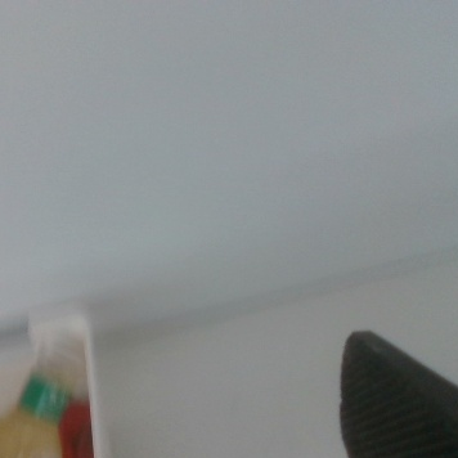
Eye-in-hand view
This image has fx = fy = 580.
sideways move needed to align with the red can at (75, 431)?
0.063 m to the left

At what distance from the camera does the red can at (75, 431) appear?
0.504 m

